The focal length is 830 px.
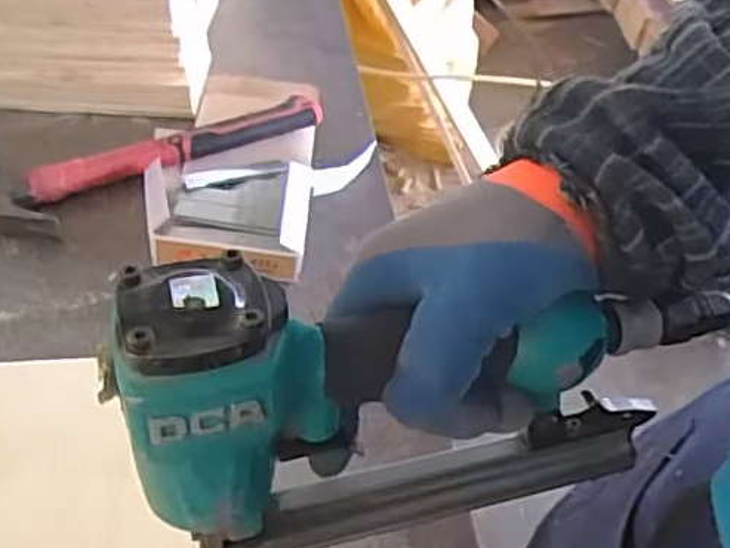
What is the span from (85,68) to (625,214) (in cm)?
65.5

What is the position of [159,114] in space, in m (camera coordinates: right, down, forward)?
(-0.208, -0.161, 0.842)

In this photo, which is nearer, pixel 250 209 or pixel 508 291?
pixel 508 291

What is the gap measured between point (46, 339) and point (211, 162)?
0.783ft

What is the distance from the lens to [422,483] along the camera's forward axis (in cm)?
38.3

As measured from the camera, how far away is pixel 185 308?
282 millimetres

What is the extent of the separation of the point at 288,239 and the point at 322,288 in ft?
0.290

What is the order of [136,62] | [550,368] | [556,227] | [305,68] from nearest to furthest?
[556,227] → [550,368] → [136,62] → [305,68]

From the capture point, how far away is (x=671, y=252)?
34.0 centimetres

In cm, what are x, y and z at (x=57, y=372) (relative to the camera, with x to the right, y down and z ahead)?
(-17.4, 5.6, 47.2)

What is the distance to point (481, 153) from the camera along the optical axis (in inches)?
78.56

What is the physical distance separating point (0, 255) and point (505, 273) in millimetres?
524

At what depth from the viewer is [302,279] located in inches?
27.98

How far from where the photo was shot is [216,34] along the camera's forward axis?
939 millimetres

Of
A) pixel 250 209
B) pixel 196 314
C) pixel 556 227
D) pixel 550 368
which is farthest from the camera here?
pixel 250 209

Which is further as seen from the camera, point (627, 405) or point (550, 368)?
point (627, 405)

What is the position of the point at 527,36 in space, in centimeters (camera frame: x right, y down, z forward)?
(47.4, -69.2, 241.1)

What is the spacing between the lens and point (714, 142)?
34.1 centimetres

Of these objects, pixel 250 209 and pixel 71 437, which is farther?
pixel 250 209

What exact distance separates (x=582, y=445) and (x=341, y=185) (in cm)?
43.6

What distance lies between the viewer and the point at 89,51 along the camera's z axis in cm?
80.7

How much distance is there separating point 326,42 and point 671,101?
0.710 metres

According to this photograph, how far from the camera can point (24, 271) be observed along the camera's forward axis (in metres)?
0.678
